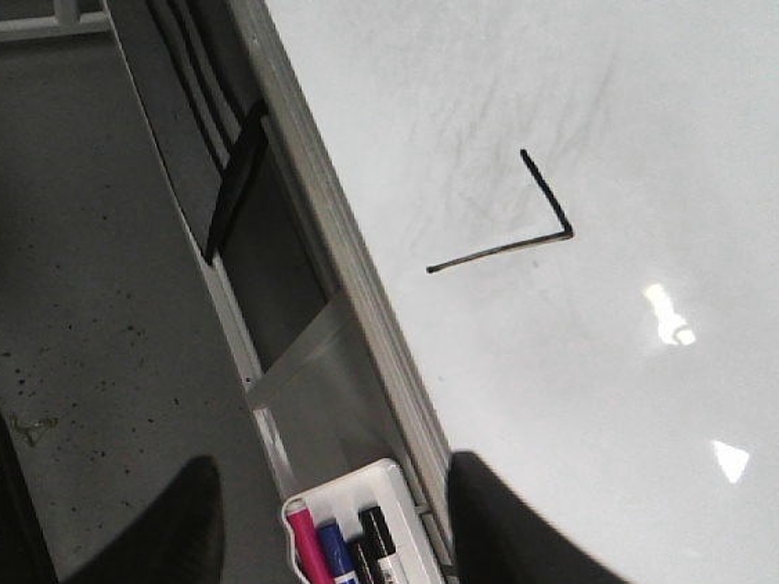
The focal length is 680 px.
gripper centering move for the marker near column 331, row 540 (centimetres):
left: 0, down: 22
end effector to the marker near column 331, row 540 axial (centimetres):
26
